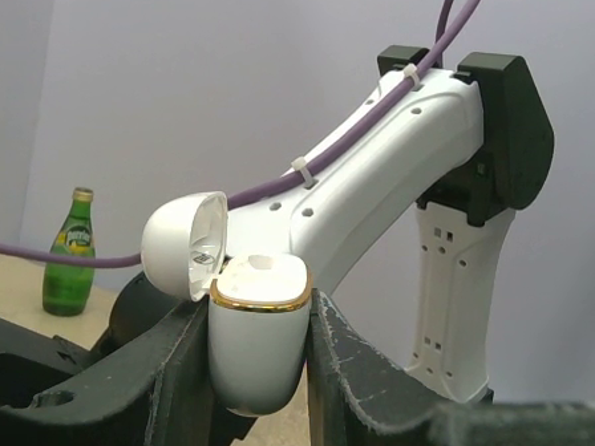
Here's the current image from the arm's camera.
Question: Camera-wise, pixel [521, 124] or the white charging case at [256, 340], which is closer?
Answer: white charging case at [256, 340]

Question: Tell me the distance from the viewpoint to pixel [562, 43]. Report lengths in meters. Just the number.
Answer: 0.693

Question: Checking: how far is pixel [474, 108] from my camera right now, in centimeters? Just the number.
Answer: 31.1

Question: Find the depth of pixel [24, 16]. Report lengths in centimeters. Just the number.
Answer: 83.7

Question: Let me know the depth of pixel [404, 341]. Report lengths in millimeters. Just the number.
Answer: 811

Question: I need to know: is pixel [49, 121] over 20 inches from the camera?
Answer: yes

